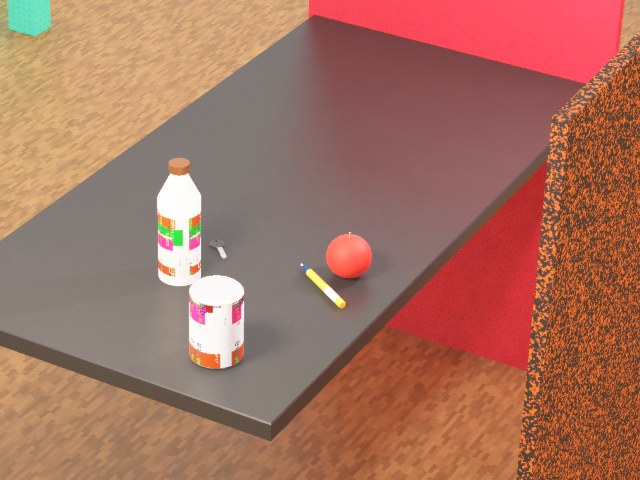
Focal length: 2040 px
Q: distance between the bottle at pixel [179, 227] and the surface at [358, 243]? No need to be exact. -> 0.3 meters
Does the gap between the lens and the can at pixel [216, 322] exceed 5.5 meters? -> No
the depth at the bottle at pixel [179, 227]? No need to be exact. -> 2.9 meters
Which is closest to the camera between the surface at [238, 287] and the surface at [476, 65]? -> The surface at [238, 287]
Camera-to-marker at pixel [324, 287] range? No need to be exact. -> 3.0 meters
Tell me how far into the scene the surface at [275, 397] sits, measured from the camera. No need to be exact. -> 2.7 meters
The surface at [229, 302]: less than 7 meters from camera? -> Yes
